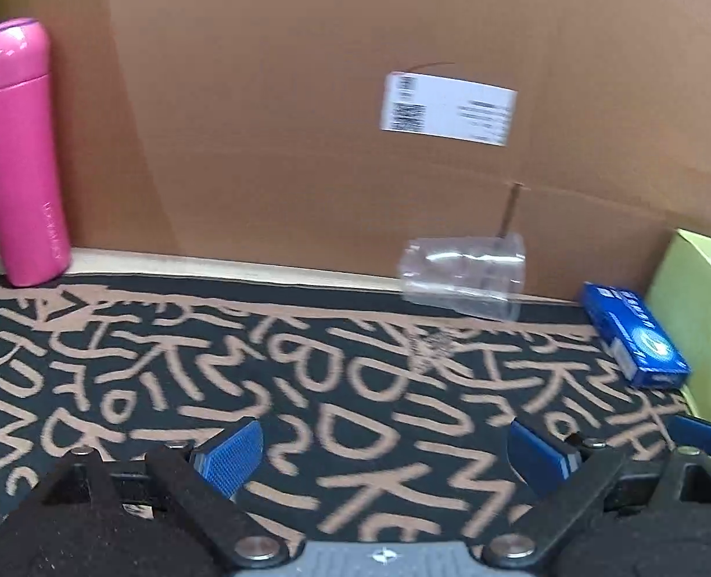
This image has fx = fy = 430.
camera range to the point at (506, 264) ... 26.7 cm
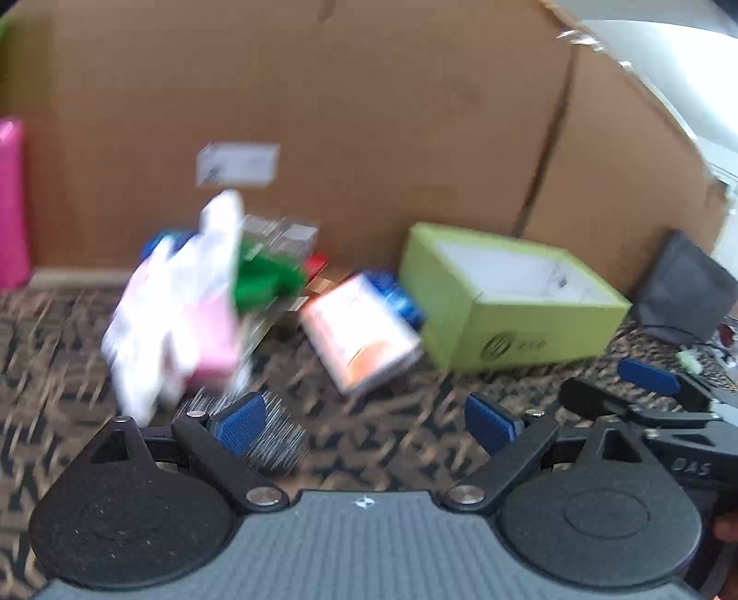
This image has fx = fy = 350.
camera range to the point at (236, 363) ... 22.9 cm
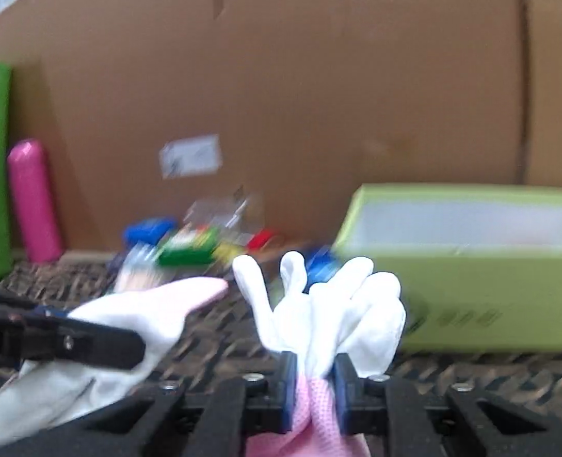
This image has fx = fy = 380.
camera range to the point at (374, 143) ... 39.9 cm
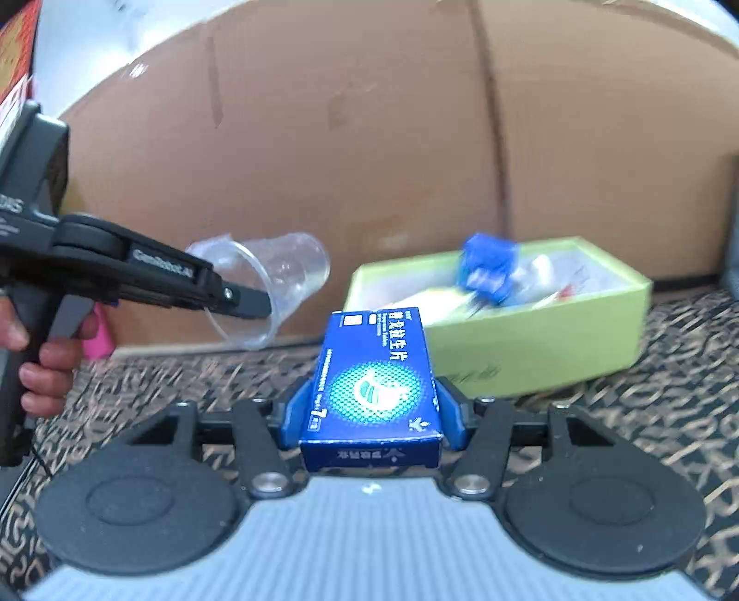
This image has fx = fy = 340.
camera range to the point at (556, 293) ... 35.7 cm
